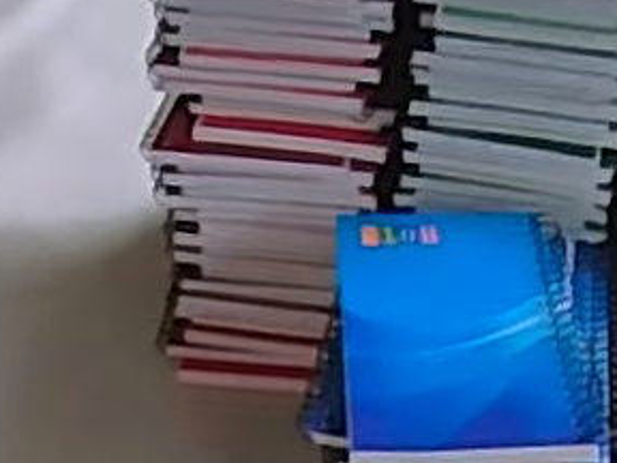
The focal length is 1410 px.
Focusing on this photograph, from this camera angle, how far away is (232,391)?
0.643 m

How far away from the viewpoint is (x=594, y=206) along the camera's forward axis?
57.1 cm

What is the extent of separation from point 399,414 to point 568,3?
17.8 centimetres

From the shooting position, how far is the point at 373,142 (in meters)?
0.582

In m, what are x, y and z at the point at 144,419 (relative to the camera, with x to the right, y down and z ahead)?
(-0.069, 0.081, 0.628)

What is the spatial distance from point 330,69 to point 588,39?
10.5 cm

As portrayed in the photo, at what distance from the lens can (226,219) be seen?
61.4cm

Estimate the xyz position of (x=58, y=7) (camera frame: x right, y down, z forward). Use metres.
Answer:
(-0.166, -0.151, 0.975)

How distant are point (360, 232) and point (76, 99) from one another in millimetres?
393

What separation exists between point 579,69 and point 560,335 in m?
0.118

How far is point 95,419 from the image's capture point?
0.625 meters

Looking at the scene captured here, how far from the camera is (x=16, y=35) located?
943 millimetres

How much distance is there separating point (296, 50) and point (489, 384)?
170 mm

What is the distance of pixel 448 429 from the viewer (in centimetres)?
46.0

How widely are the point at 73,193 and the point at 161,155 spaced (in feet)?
0.647

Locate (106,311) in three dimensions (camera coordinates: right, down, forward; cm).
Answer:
(-9.4, 3.8, 68.7)

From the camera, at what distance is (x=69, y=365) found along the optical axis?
65.3cm

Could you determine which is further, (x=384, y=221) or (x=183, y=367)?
(x=183, y=367)

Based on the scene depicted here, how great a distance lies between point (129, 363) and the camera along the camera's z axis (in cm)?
65.6
